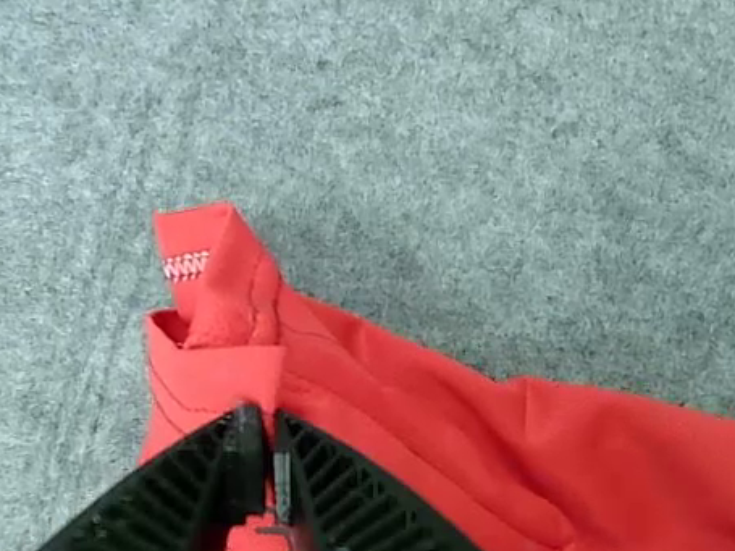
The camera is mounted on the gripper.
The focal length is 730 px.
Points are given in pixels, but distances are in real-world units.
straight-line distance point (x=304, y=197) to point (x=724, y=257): 5.5 inches
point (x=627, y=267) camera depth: 9.9 inches
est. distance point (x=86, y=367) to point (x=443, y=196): 5.1 inches
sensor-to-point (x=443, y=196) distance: 9.8 inches
